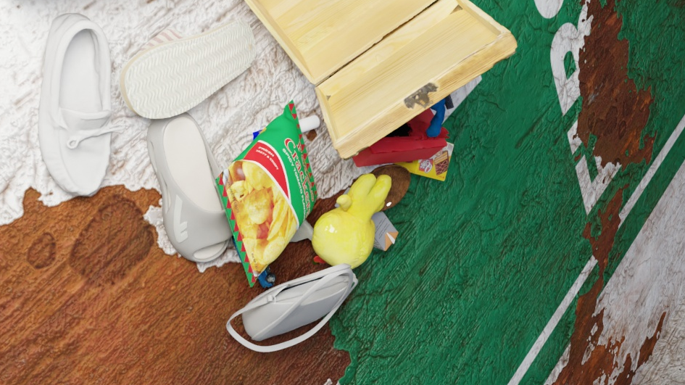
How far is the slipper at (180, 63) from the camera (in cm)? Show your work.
Opposite edges: (121, 94), (255, 49)
True size across the view ≈ 21.0 cm
Apparent size = √((255 − 121)² + (94 − 49)²) = 141 px
Focal length ≈ 670 px
Depth = focal length × true size ÷ apparent size = 670 × 21.0 ÷ 141 = 99.8 cm
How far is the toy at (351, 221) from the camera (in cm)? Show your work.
Opposite edges: (362, 174), (335, 265)
True size across the view ≈ 16.9 cm
Apparent size = √((362 − 335)² + (265 − 174)²) = 95 px
Depth = focal length × true size ÷ apparent size = 670 × 16.9 ÷ 95 = 119.2 cm
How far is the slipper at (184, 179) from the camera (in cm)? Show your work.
Opposite edges: (173, 117), (204, 262)
True size across the view ≈ 22.8 cm
Apparent size = √((204 − 173)² + (262 − 117)²) = 148 px
Depth = focal length × true size ÷ apparent size = 670 × 22.8 ÷ 148 = 103.2 cm
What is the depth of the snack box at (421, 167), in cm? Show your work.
Opposite edges: (395, 163), (449, 163)
True size across the view ≈ 11.2 cm
Apparent size = 449 − 395 = 54 px
Depth = focal length × true size ÷ apparent size = 670 × 11.2 ÷ 54 = 139.0 cm
